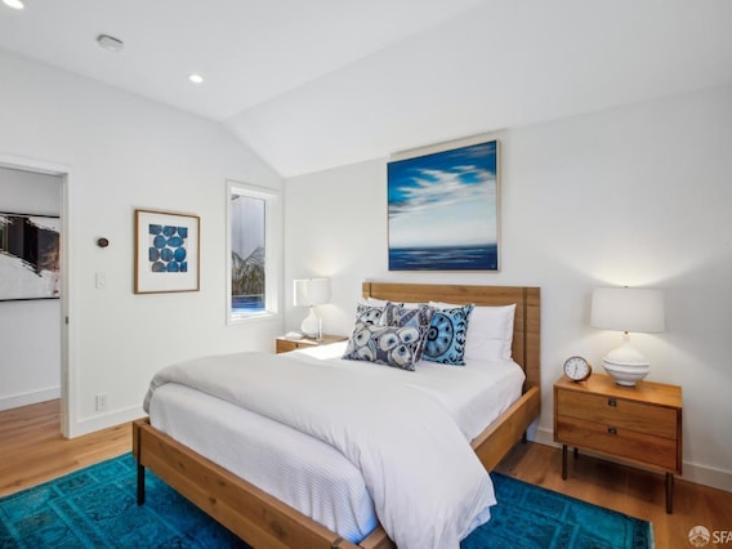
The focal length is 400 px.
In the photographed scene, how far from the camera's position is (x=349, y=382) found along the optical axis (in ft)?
6.37

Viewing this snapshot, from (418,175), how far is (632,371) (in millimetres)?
2135

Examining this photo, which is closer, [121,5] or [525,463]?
[121,5]

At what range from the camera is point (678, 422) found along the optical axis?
6.89 feet

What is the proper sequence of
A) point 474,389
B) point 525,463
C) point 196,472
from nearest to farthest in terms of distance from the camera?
point 196,472
point 474,389
point 525,463

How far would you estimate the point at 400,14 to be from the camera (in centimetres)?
232

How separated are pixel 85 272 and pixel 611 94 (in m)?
3.93

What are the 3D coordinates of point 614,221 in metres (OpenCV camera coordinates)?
(1.63, -0.35, 2.66)

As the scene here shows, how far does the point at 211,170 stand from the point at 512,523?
12.2 ft

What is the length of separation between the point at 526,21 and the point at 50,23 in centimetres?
283

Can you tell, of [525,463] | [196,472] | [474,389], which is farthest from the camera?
[525,463]

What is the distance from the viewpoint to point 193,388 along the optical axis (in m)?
2.16

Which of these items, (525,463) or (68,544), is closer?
(68,544)

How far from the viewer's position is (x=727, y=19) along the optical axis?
6.62ft

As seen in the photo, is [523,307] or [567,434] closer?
[567,434]

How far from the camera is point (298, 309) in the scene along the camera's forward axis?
14.9 ft

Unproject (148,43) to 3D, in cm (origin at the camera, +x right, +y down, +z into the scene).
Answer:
(-143, -152, 265)

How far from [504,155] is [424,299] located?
1305 millimetres

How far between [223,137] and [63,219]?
164 centimetres

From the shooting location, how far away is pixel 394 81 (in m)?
2.91

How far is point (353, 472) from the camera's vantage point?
1.40 metres

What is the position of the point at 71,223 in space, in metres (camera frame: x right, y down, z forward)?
(-2.22, -0.38, 3.04)

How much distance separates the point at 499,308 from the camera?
9.69ft
